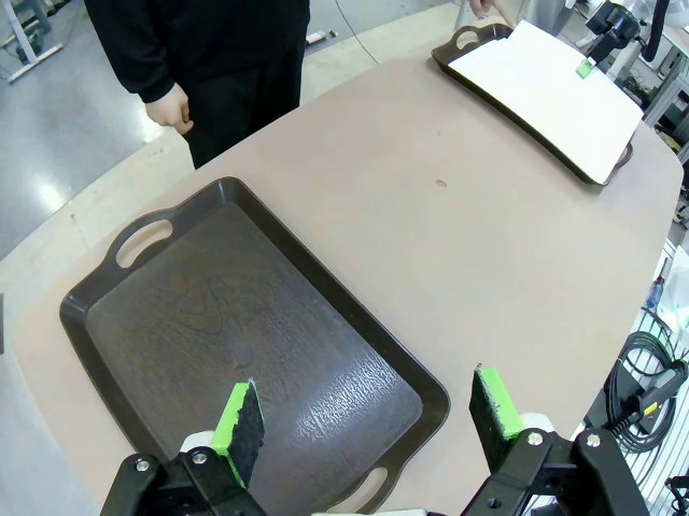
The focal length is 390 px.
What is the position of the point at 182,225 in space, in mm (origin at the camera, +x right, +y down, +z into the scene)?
(-203, -49, 458)

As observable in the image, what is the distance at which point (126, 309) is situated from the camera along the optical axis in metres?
0.415

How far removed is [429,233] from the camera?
0.492 m

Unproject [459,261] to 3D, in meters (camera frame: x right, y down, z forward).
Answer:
(0.146, -0.003, 0.479)

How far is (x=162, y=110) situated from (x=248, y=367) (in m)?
0.484

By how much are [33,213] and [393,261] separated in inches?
70.90

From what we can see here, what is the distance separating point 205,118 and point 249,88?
108mm

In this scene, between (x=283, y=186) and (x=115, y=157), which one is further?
(x=115, y=157)

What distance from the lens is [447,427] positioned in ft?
1.294

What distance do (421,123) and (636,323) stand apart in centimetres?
58.1

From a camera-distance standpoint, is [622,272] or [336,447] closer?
[336,447]

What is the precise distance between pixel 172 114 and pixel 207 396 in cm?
49.5

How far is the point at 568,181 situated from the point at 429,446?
46.8 cm

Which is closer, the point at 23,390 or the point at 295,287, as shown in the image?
the point at 295,287

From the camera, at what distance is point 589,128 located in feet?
1.888

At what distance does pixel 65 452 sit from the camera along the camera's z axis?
1.110 feet

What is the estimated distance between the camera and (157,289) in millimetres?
428

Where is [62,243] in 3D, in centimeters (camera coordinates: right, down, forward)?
(-121.4, -8.8, 137.0)

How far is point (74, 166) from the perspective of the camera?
1.524 meters

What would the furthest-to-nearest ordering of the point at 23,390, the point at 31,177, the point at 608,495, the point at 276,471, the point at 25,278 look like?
the point at 31,177 → the point at 25,278 → the point at 23,390 → the point at 276,471 → the point at 608,495

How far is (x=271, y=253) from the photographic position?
0.459 m

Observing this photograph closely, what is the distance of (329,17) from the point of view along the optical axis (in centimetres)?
202.5

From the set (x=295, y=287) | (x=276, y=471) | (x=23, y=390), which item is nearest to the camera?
(x=276, y=471)
